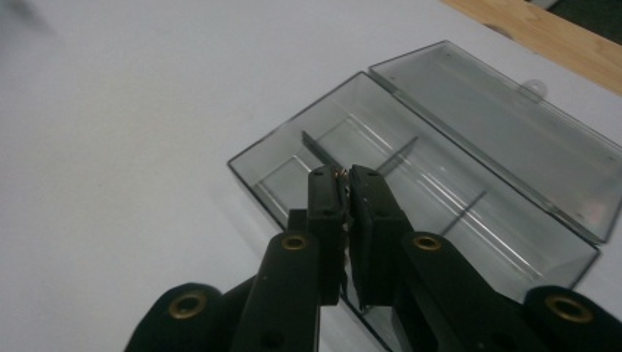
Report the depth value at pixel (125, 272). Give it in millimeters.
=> It's roughly 217 millimeters from the lens.
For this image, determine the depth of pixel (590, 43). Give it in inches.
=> Looks like 12.7 inches.
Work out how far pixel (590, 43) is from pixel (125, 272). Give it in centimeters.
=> 46.9 centimeters or so.
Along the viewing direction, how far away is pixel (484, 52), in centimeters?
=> Approximately 30.5 centimeters.
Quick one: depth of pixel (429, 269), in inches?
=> The depth is 2.4 inches.
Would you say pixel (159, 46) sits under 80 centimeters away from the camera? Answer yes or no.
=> Yes
